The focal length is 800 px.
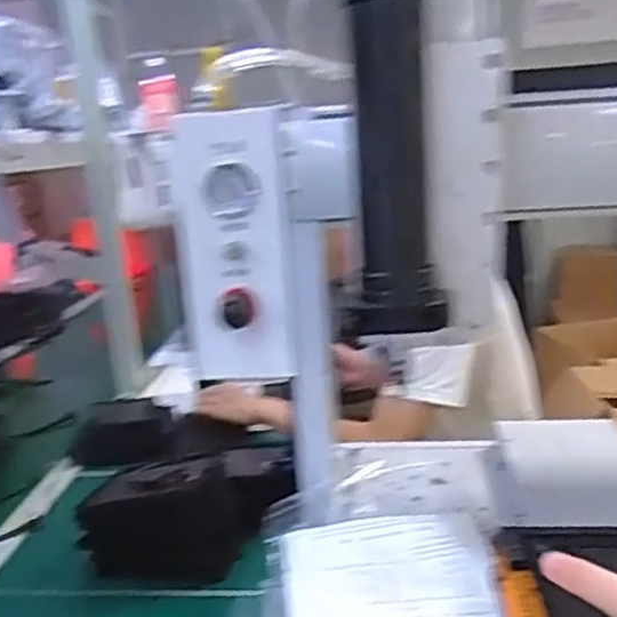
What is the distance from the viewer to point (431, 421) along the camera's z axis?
1332mm

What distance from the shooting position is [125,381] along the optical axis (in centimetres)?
182.2

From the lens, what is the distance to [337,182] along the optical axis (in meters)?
0.70

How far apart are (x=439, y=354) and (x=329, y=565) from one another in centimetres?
67.2

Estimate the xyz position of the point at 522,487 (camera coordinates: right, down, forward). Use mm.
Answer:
(206, 172, 750)

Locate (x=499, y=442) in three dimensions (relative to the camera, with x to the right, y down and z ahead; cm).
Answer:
(20.0, 14.1, 82.5)

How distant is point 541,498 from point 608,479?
0.07m

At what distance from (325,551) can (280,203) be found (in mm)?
297

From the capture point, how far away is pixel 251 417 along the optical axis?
4.844 ft

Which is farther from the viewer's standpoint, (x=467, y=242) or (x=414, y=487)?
(x=414, y=487)

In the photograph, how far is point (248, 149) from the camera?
2.293 feet

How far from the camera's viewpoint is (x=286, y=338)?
2.424 feet

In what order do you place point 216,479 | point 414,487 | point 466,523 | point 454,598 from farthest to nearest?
point 216,479
point 414,487
point 466,523
point 454,598

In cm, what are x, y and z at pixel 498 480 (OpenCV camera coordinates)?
(18.7, 17.0, 77.0)

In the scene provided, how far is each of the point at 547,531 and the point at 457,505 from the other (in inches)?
7.84

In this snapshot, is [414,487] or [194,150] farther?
[414,487]

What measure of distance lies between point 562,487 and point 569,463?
3.6 cm

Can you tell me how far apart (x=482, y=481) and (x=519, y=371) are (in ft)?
2.22

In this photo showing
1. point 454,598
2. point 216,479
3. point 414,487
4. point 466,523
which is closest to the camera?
point 454,598

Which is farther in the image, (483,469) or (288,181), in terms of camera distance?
(483,469)

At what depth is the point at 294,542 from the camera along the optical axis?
66.2 cm

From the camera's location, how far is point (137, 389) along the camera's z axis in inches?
70.45

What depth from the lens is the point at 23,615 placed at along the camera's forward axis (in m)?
0.86
